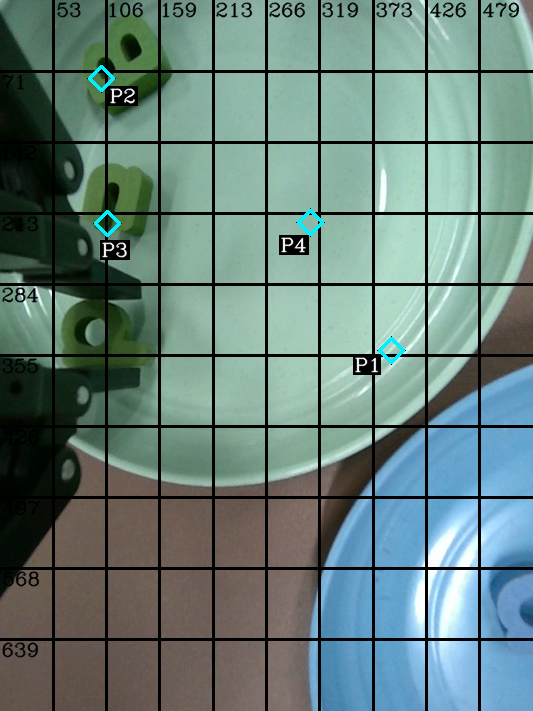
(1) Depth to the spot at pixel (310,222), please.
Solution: 150 millimetres
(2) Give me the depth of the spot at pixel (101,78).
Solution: 158 millimetres
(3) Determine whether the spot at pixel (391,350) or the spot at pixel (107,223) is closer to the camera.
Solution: the spot at pixel (391,350)
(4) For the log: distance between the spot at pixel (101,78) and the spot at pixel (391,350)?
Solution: 145 millimetres
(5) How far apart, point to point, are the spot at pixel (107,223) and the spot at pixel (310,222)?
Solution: 78 millimetres
